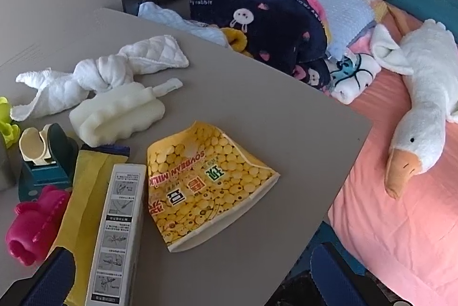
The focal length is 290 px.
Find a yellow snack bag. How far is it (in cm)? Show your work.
Position in the image: (203, 180)
Endpoints: (149, 208), (250, 154)
Apparent span = sqrt((250 - 149)^2 + (208 - 154)^2) = 115 px
True span ≈ 9.2 cm
Depth = focal length * true span / apparent span = 290 * 9.2 / 115 = 23.2 cm
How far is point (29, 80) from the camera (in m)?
0.27
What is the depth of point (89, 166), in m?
0.23
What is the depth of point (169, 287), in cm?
19.1
